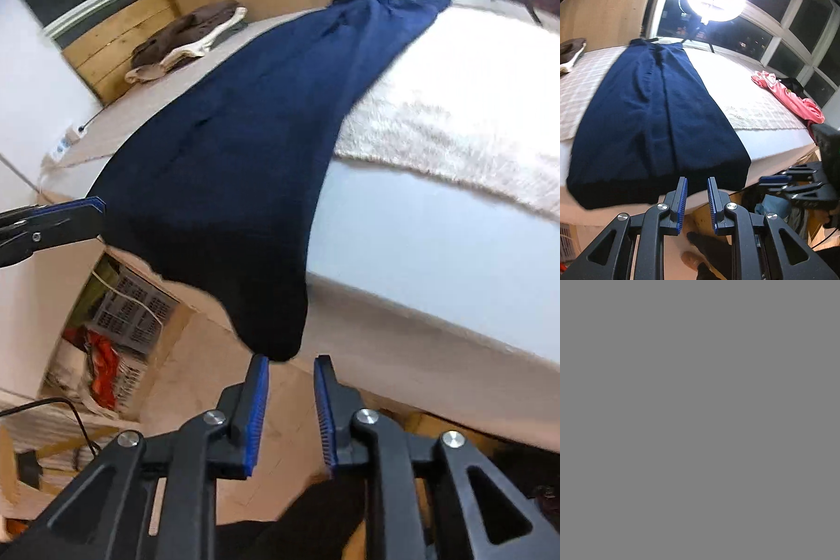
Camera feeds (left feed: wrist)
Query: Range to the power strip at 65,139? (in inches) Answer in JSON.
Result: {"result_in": 21.1}
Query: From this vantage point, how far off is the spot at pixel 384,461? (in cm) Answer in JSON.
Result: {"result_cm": 6.0}
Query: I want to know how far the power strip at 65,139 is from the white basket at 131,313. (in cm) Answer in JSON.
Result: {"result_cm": 69.9}
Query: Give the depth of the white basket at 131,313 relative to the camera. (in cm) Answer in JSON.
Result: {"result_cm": 102.0}
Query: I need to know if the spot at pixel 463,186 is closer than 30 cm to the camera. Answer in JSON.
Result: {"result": true}
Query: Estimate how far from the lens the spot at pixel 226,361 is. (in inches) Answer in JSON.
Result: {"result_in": 43.2}
